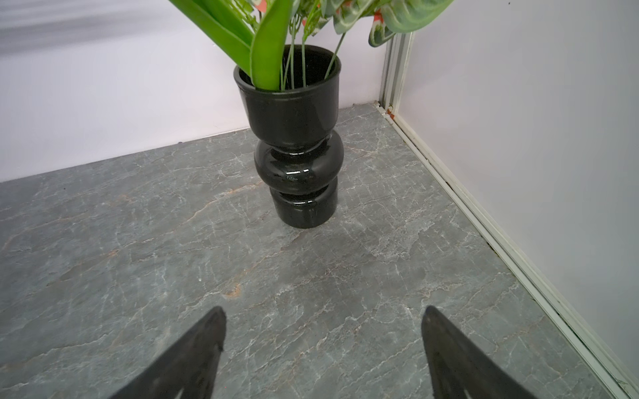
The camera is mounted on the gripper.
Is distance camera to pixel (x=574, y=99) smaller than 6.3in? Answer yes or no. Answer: no
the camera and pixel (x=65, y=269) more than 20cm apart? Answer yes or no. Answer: yes
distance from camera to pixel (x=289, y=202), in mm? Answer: 271mm
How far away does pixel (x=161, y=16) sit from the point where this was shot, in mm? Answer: 320mm
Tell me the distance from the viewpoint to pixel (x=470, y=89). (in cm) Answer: 30.7cm
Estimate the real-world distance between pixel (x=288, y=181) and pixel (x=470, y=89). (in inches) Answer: 10.9in
